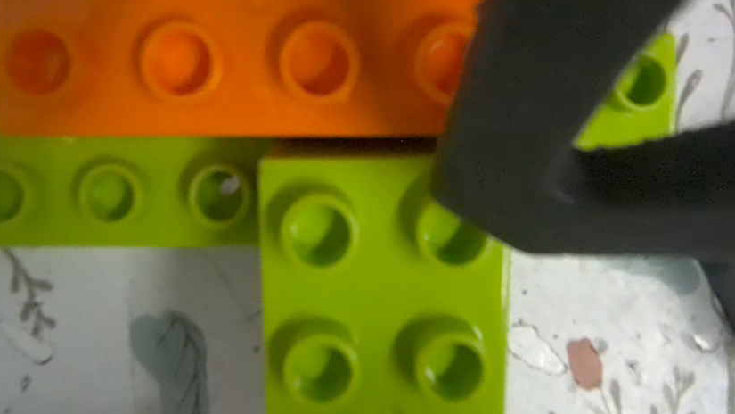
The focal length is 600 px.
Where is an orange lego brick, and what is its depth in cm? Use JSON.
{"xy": [249, 52], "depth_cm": 6.8}
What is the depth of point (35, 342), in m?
0.104
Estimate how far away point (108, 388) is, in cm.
10.4
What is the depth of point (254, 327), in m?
0.105
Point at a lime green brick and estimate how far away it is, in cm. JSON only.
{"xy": [385, 278], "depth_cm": 7.3}
